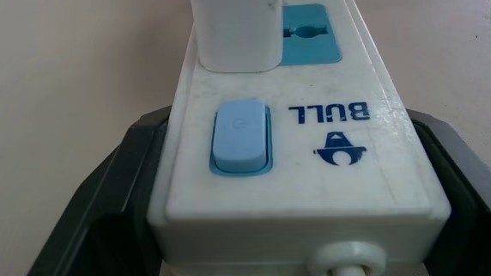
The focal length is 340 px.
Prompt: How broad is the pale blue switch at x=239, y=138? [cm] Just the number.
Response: 1.2

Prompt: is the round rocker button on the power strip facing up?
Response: The button does face up, but it's rectangular with rounded corners, not round.

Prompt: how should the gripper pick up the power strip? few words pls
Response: Grip the body's sides, don't pull the cord

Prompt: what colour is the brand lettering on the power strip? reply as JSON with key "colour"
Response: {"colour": "dark blue"}

